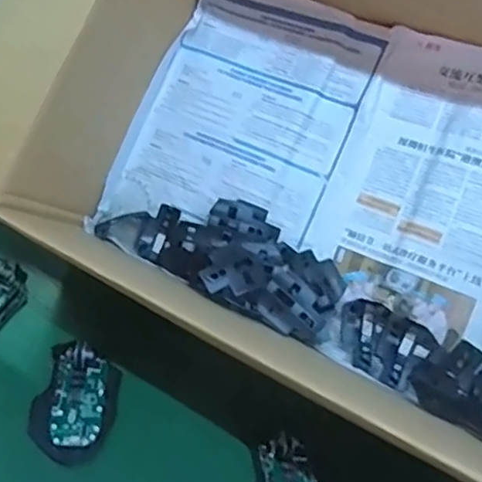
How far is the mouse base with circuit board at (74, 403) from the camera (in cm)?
55.1
